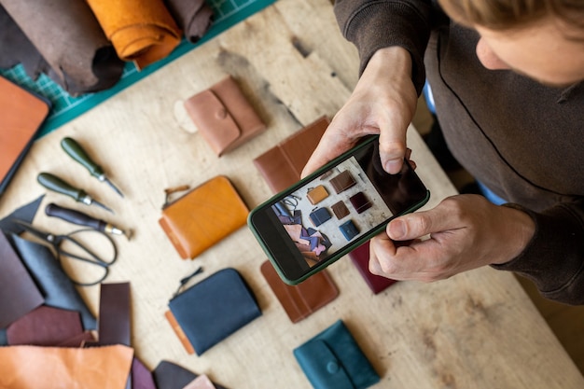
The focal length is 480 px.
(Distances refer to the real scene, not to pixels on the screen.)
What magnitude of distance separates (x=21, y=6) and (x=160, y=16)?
0.25m

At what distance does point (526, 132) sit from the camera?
665 millimetres

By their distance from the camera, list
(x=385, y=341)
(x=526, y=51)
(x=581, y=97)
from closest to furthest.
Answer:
1. (x=526, y=51)
2. (x=581, y=97)
3. (x=385, y=341)

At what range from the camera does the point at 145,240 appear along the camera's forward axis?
856mm

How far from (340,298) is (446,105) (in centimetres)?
37

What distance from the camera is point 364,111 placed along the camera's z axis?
0.68 metres

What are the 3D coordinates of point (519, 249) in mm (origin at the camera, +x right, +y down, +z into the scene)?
(299, 72, 634)

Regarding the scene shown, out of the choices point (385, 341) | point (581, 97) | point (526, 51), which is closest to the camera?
point (526, 51)

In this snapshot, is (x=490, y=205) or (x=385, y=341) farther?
(x=385, y=341)

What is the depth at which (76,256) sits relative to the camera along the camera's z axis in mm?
861

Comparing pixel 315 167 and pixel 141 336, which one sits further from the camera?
pixel 141 336

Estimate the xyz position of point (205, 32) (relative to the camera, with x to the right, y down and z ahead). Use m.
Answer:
(-0.17, -0.32, 0.94)

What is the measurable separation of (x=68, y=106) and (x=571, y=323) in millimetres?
1365

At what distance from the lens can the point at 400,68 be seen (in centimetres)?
69

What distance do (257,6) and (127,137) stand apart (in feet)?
1.21

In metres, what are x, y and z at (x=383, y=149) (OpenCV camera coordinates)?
(0.12, -0.06, 0.61)

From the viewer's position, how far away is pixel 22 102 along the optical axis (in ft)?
3.07

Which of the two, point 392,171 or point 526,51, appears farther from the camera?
point 392,171

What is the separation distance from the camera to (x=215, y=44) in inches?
35.7

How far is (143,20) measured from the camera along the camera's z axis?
2.81ft

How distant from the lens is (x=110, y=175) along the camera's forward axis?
878 millimetres

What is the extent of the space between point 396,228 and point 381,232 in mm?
47

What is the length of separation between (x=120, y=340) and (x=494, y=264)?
612mm
